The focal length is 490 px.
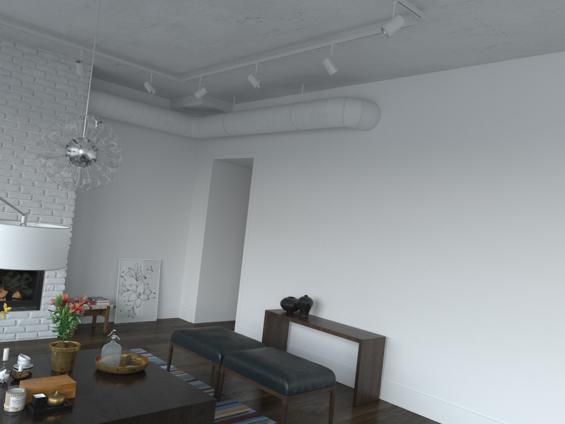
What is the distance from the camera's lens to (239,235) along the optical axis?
25.3 feet

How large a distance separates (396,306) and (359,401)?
96 cm

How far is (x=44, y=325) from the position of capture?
18.3ft

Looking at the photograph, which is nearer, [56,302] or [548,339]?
[56,302]

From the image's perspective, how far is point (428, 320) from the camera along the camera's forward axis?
178 inches

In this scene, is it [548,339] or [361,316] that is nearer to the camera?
[548,339]

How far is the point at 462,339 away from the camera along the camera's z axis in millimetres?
4284

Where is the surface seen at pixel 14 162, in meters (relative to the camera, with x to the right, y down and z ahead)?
(-2.88, -0.53, 5.26)

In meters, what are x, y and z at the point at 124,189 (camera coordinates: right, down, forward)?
(-2.18, -0.32, 6.76)

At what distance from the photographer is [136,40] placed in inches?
188

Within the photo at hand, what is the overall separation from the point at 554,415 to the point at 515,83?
2679mm

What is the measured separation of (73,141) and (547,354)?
150 inches

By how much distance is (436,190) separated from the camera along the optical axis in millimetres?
4597

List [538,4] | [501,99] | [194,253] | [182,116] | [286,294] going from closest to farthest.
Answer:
[538,4] < [501,99] < [286,294] < [182,116] < [194,253]

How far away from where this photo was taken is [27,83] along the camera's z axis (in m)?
5.30

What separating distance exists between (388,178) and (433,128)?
2.19 ft

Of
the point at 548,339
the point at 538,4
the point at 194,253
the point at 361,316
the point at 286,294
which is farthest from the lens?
the point at 194,253

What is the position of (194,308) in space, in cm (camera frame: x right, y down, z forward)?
(-130, 143, 723)

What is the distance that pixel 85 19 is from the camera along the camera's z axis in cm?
436

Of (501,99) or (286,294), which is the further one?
(286,294)

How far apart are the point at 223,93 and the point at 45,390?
4453 mm

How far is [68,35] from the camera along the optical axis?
4.86 metres

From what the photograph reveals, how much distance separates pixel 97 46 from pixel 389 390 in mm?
4556
